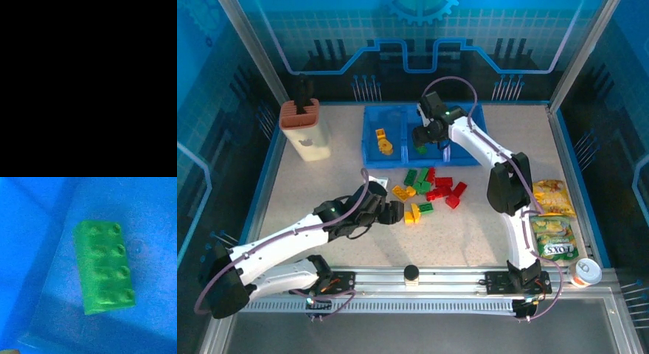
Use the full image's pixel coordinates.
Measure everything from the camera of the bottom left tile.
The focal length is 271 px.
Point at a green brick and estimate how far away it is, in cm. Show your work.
Pixel: (104, 268)
Endpoints: (96, 220), (110, 310)
Apparent size = sqrt((110 - 96)^2 + (310 - 220)^2) = 91 px
True size: about 6.5 cm
Depth = focal length * true size / apparent size = 271 * 6.5 / 91 = 19.4 cm
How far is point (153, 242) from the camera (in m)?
0.21
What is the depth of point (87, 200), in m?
0.22
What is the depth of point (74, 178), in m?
0.21
